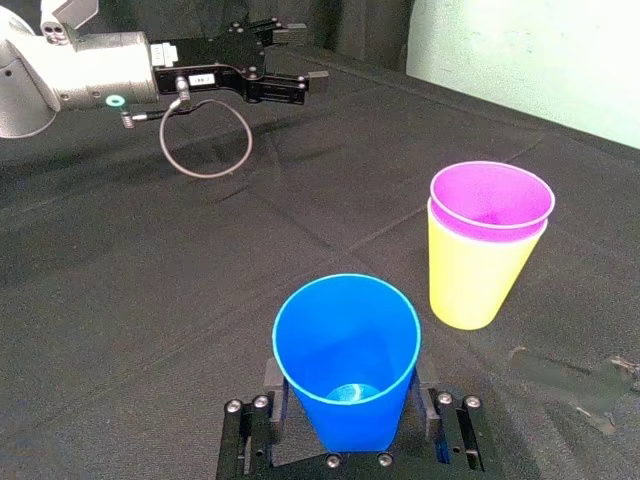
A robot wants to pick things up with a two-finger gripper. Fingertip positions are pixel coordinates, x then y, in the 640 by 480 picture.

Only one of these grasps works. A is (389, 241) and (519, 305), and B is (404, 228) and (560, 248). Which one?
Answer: B

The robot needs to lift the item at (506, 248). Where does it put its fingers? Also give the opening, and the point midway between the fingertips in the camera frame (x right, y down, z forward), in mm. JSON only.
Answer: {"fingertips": [[409, 216], [559, 247]], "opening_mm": 84, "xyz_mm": [91, -9, 230]}

